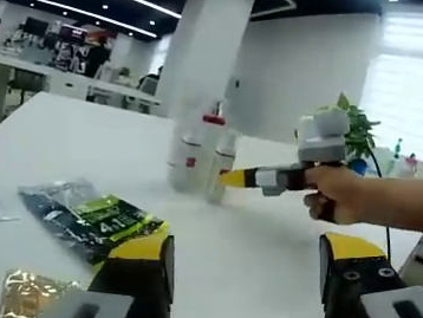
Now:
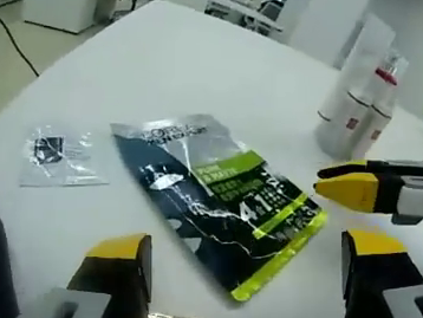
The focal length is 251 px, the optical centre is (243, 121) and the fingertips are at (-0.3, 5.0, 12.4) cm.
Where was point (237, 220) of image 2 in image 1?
[99, 232]
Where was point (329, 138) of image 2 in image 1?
[178, 179]
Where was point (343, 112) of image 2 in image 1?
[181, 156]
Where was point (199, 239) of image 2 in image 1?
[74, 242]
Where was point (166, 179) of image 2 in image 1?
[52, 213]
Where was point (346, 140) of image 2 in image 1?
[190, 176]
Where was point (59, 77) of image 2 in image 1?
out of view
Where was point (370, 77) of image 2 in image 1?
[198, 123]
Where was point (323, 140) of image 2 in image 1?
[174, 182]
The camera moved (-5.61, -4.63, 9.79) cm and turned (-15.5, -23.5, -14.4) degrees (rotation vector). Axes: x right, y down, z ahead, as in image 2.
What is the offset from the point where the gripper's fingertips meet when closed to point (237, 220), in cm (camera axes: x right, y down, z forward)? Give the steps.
Same point in image 1: (99, 232)
Lens distortion: too large to triangulate
Estimated depth ≈ 15.5 cm
Right of the camera ≈ -0.4 cm
Down from the camera ≈ 6.5 cm
From the fingertips = (right, down, depth) - fingertips = (-0.4, 6.5, 15.5) - (-0.3, 5.0, 12.4) = (-0.1, 1.5, 3.1) cm
Would the fingertips close on that exact spot? no
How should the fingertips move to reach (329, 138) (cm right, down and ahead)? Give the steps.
Same point in image 1: (178, 179)
Lens distortion: too large to triangulate
Estimated depth ≈ 30.8 cm
Right of the camera ≈ 11.0 cm
Down from the camera ≈ 2.2 cm
From the fingertips = (right, down, depth) - fingertips = (11.0, 2.2, 30.8) - (-0.3, 5.0, 12.4) = (11.3, -2.8, 18.4) cm
Would the fingertips close on that exact spot? no
